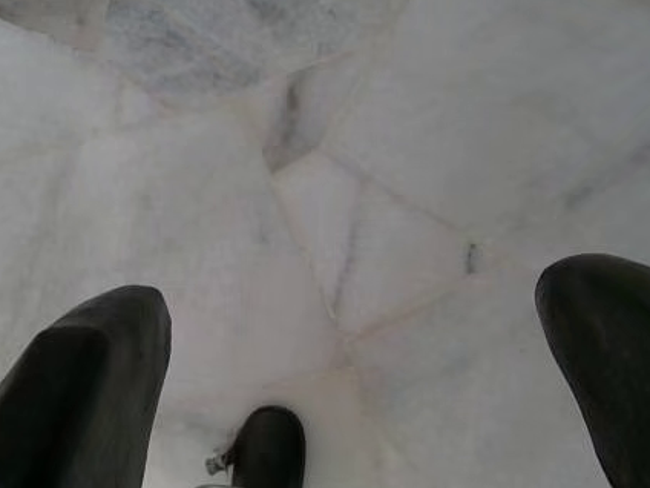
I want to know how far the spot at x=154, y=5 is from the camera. about 27.5in
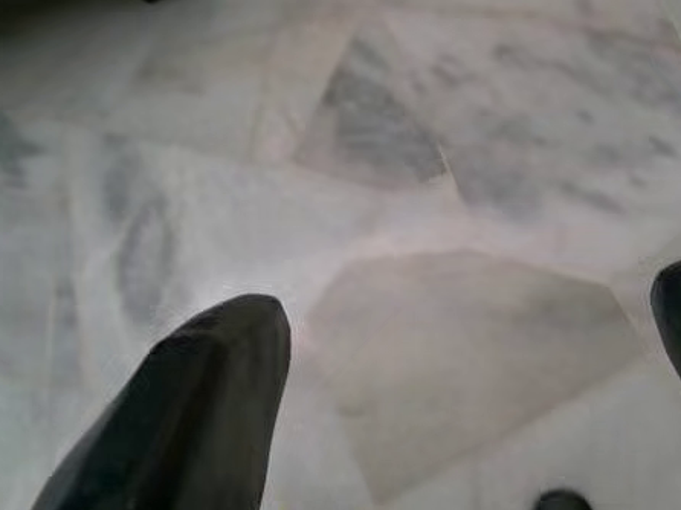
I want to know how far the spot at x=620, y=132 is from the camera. about 27.4in
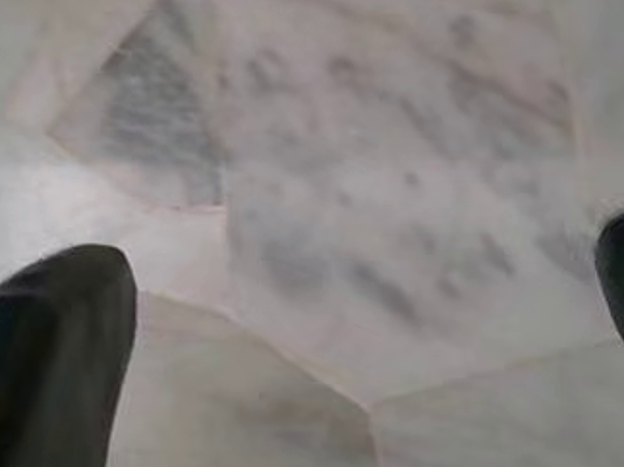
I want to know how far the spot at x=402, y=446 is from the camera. about 25.9in
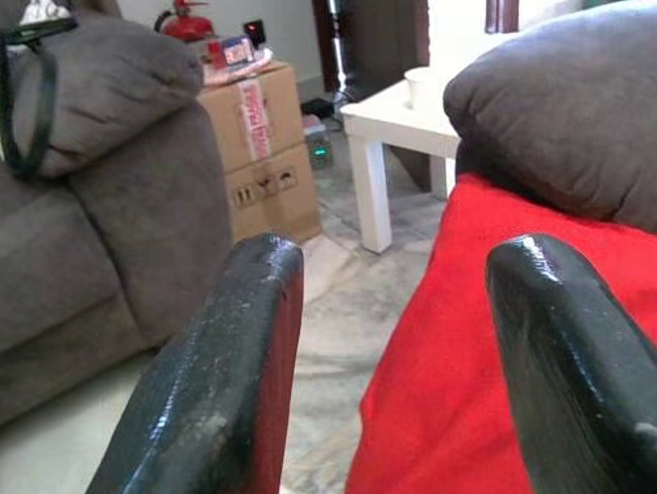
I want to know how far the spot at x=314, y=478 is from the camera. about 31.0in
